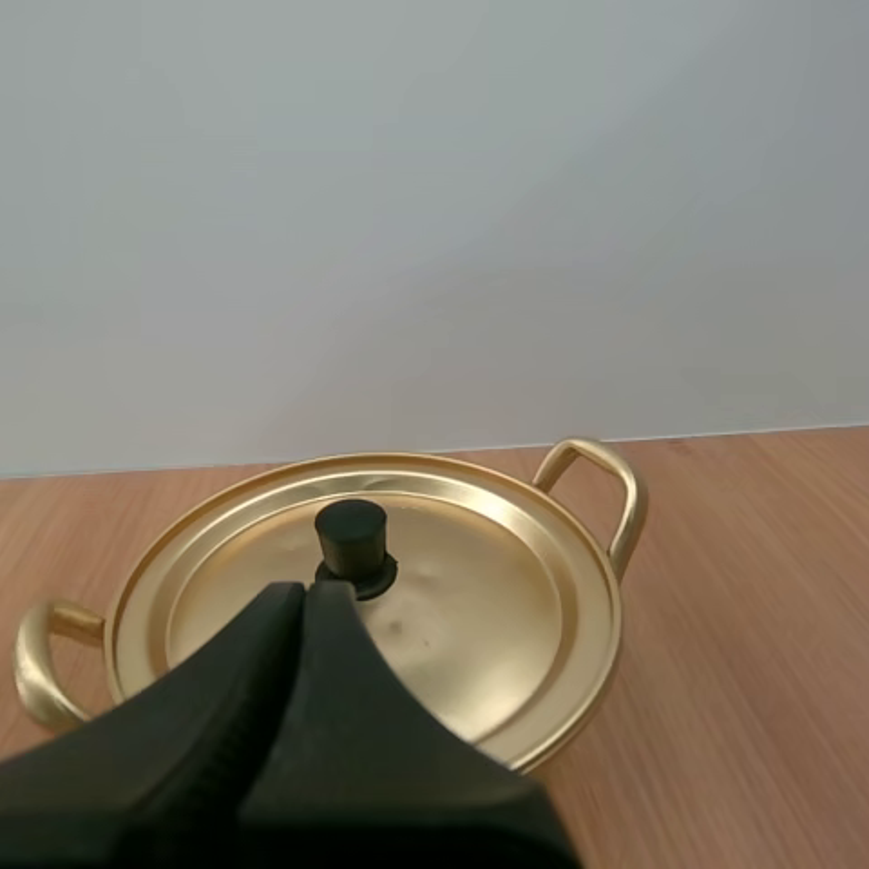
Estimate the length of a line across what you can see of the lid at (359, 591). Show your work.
Actual size ≈ 15.8 cm
Edges: (145, 555), (618, 636)
Size in the image = √((618 - 145)² + (636 - 555)²) = 480 px
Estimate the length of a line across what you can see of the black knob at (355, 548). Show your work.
Actual size ≈ 1.9 cm
Edges: (323, 550), (385, 548)
Size in the image = √((385 - 323)² + (550 - 548)²) = 62 px
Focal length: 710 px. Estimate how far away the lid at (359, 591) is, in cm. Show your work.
Depth = focal length · actual size / size in the image = 710 · 15.8 / 480 = 23.4 cm
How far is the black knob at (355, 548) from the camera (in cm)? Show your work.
Depth = focal length · actual size / size in the image = 710 · 1.9 / 62 = 21.8 cm
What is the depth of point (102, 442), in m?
0.43
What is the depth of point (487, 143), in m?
0.36
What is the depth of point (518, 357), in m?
0.42
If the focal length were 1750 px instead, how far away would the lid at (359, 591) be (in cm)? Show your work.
Depth = focal length · actual size / size in the image = 1750 · 15.8 / 480 = 57.6 cm
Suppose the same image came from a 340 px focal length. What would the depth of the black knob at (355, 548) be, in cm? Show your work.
Depth = focal length · actual size / size in the image = 340 · 1.9 / 62 = 10.4 cm
